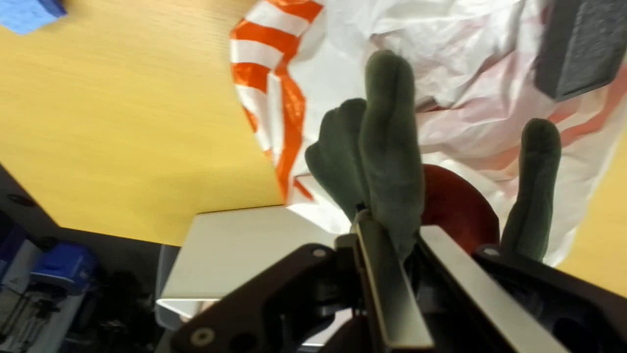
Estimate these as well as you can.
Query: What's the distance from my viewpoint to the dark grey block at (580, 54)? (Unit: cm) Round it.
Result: It's roughly 27 cm from the lens.
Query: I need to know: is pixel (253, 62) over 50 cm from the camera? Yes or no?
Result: no
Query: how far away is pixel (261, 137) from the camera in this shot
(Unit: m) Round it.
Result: Somewhere near 0.37 m.
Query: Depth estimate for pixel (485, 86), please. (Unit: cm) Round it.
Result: Depth: 33 cm.
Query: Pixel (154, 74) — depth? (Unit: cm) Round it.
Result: Depth: 39 cm.
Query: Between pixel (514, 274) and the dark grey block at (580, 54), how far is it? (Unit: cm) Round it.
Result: Straight line: 24 cm.
